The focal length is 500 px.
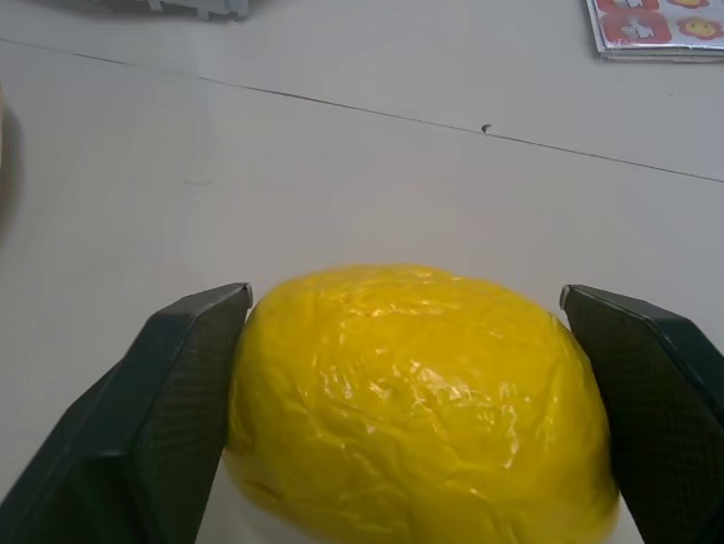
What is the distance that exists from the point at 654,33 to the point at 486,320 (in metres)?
0.227

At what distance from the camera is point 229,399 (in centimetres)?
8.0

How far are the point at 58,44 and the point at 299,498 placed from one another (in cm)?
25.7

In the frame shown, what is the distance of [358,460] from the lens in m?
0.065

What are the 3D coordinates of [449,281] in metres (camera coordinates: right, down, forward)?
(0.015, 0.002, 0.084)

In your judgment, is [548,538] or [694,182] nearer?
[548,538]

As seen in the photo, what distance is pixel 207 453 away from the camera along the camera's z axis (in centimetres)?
7.3

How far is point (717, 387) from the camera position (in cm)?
6.0

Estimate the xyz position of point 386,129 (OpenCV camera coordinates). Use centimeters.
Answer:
(1.0, -5.7, 19.8)

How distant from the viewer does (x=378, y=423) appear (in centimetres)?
6.5

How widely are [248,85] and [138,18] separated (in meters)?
0.082

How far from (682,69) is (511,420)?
23.4cm

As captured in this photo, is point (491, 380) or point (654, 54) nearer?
point (491, 380)

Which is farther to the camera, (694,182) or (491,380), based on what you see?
(694,182)

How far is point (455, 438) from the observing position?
0.064 meters

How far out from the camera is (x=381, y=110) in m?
0.205

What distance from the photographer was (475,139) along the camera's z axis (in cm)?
19.5

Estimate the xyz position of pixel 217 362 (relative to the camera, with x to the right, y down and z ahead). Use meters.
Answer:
(-0.023, 0.014, 0.078)

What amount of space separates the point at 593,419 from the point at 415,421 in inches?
1.14

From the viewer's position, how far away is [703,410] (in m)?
0.060
